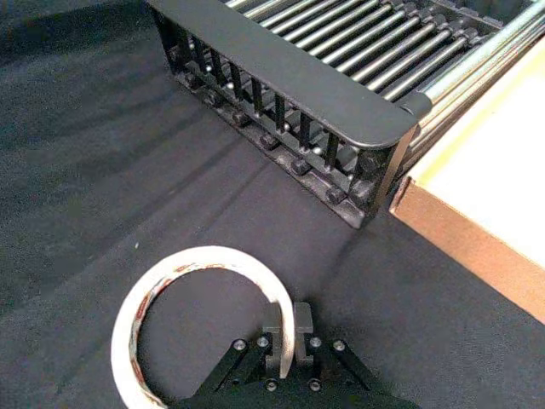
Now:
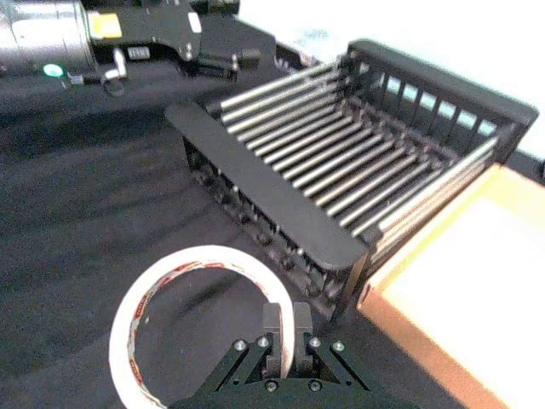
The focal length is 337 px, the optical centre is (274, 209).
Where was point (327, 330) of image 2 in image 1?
[355, 240]
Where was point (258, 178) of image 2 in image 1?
[256, 46]
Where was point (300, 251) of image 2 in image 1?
[317, 150]
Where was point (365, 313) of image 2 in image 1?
[401, 217]
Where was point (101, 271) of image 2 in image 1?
[77, 195]
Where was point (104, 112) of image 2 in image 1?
[60, 15]
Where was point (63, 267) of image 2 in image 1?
[30, 195]
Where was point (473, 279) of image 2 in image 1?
[529, 170]
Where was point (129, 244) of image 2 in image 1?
[106, 163]
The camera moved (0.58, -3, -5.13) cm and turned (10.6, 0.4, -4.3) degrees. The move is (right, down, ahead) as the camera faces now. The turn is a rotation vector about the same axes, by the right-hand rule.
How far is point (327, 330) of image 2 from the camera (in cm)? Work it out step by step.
In image 1: (355, 240)
Lens distortion: small
With the camera's turn undone = (355, 240) rotated by (-10.6, -0.4, 4.3) degrees = (350, 311)
Disparity in x = 350 - 327 = 23 px
Pixels from centre = 350 - 274 = 76 px
Depth = (focal length * move right - pixels from centre * move ahead) / disparity = (337 * 0.58 - 76 * (-5.13)) / 23 = (195.46 - (-389.88)) / 23 = 585.34 / 23 = 25.4 cm
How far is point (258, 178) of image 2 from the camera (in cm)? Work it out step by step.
In image 1: (256, 46)
Lens distortion: small
With the camera's turn undone = (256, 46) rotated by (-10.6, -0.4, 4.3) degrees = (264, 116)
Disparity in y = 116 - 178 = -62 px
Pixels from centre = 116 - 209 = -93 px
Depth = (focal length * move down - pixels from centre * move ahead) / disparity = (337 * (-3) - (-93) * (-5.13)) / (-62) = (-1011 - 477.09) / (-62) = -1488.09 / (-62) = 24.0 cm
